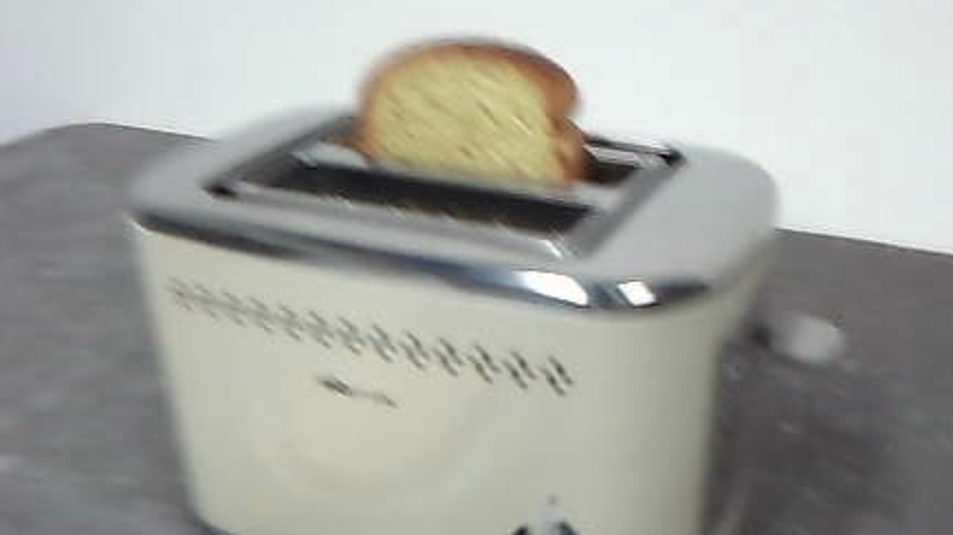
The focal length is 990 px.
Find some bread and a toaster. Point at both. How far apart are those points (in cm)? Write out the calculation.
Bread: at (463, 108), depth ≈ 40.9 cm
Toaster: at (412, 362), depth ≈ 35.2 cm
Gap across the image ≈ 10.5 cm
Depth gap = 40.9 − 35.2 = 5.7 cm
Distance = √(gap across the image² + depth gap²) = √(10.5² + 5.7²) = 11.9 cm
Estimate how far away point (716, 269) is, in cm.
33.2
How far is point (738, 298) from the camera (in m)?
0.354
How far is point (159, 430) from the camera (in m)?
0.567
